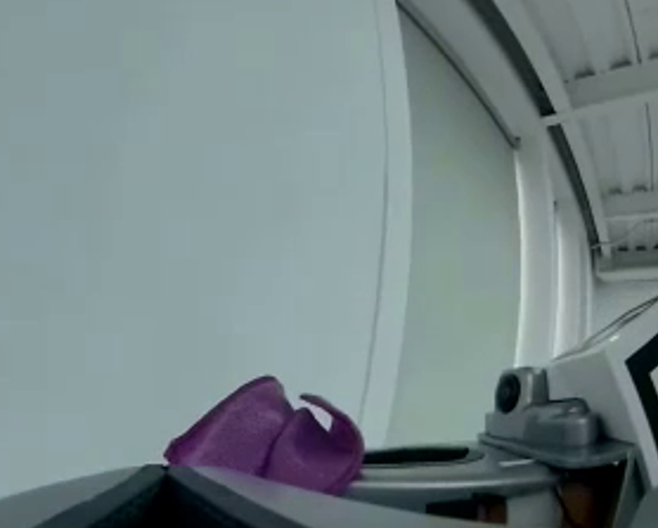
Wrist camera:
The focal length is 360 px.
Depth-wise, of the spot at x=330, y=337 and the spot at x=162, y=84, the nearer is the spot at x=162, y=84.
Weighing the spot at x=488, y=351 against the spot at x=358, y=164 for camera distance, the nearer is the spot at x=358, y=164.
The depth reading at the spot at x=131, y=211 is 34.6 cm.
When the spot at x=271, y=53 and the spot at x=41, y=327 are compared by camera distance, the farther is the spot at x=271, y=53.
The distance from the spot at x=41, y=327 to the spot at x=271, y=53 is 52.2 cm.
